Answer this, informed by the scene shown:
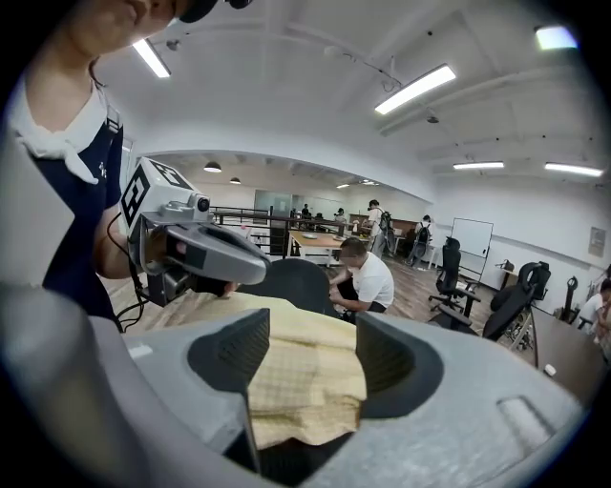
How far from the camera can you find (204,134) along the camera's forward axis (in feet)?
7.112

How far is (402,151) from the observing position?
3512 millimetres

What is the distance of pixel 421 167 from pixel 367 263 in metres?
5.039

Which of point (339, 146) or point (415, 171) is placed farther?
point (415, 171)

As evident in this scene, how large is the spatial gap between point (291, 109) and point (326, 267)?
3.743 m

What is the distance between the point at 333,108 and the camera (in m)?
2.702

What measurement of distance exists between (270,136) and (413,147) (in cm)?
418.0

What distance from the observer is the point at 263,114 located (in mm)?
2407

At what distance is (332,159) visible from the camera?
2.998 m

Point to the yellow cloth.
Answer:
(306,373)

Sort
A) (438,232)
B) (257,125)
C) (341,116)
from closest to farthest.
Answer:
(257,125)
(341,116)
(438,232)

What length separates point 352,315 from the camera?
1.509m

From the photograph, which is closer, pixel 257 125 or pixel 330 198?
pixel 257 125

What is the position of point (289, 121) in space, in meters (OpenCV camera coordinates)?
(-0.392, -2.575, 2.578)

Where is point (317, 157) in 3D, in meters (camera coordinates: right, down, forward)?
(0.207, -1.819, 2.897)

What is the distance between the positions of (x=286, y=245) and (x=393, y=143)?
4211mm

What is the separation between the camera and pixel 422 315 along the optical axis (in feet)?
5.795

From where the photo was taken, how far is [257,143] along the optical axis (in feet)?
8.228
